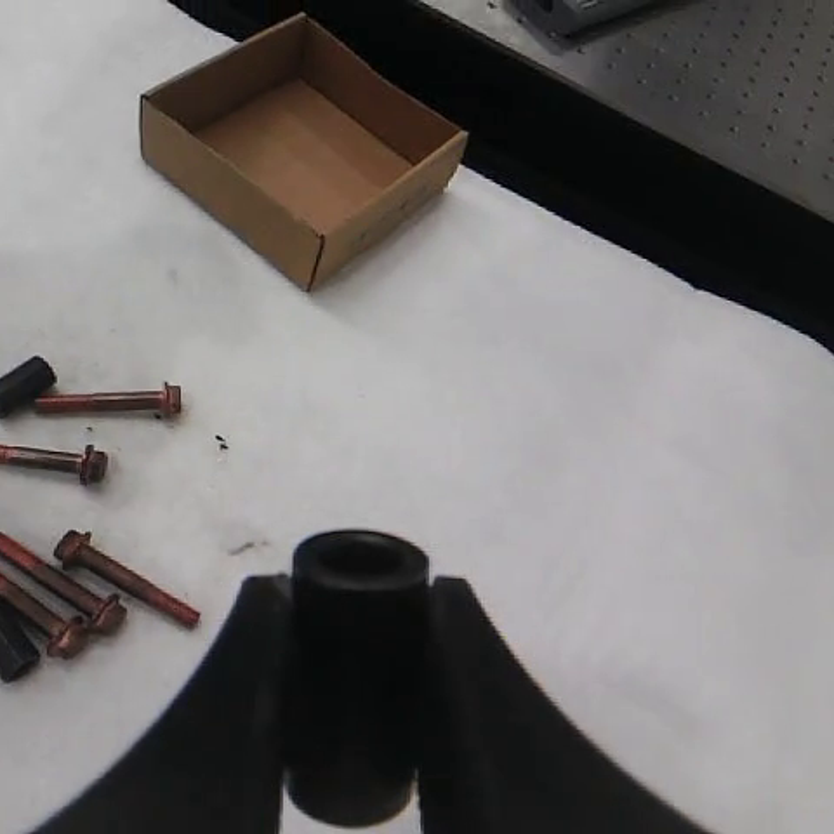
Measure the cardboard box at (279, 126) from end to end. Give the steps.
True size ≈ 16.0 cm
Edges: (201, 63), (401, 225)
Apparent size = √((401 − 201)² + (225 − 63)²) = 257 px
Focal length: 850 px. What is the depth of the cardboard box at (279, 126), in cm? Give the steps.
Distance = focal length × true size ÷ apparent size = 850 × 16.0 ÷ 257 = 52.9 cm
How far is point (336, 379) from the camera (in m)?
0.494
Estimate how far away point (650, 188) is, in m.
0.618
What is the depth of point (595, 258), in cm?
59.8
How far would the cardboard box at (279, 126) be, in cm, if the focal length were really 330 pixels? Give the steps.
Distance = focal length × true size ÷ apparent size = 330 × 16.0 ÷ 257 = 20.5 cm
